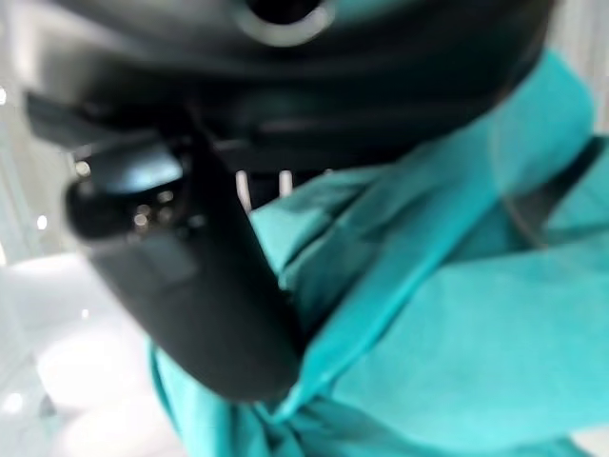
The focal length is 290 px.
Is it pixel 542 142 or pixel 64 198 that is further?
pixel 542 142

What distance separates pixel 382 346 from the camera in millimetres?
77

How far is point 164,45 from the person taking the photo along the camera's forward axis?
0.04 m

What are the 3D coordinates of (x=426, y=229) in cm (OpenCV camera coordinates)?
(3.1, -0.2, 7.3)

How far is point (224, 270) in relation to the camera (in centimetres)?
6.0

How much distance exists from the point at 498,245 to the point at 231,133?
0.233 feet

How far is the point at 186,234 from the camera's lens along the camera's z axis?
0.05 metres

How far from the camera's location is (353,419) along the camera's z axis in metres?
0.08

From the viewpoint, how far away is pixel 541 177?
2.94 inches

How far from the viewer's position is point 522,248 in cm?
7.3

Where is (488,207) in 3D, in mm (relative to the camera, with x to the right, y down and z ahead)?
(47, -8, 74)

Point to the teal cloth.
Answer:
(447,315)

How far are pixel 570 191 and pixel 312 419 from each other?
9.2 cm

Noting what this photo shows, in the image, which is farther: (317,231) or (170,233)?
(317,231)

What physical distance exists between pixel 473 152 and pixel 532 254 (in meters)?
0.03

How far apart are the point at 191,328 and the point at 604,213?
10.3cm

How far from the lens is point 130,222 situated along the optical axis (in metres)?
0.05
